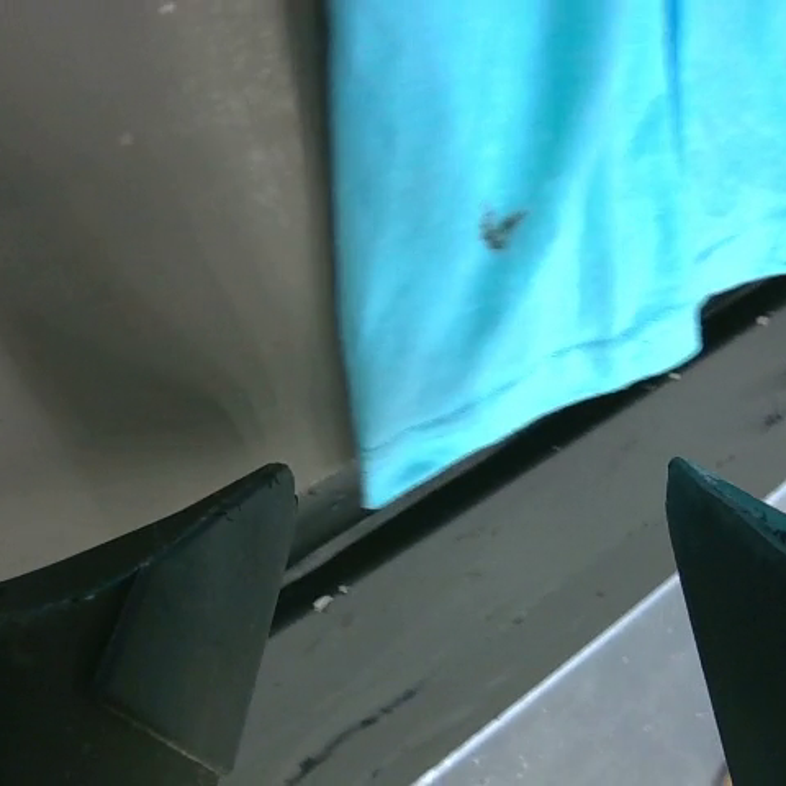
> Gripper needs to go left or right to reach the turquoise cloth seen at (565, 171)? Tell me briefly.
Right.
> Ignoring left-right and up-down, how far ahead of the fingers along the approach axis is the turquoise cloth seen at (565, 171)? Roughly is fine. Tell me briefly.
Still 59 millimetres.
